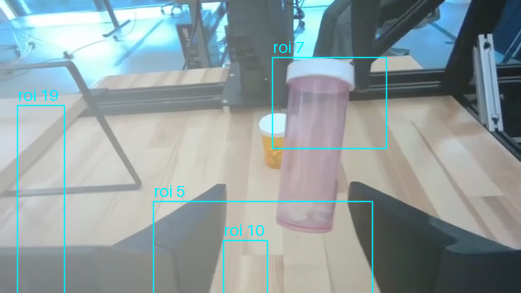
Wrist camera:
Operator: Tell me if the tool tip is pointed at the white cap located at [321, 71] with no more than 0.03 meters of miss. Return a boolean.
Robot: False
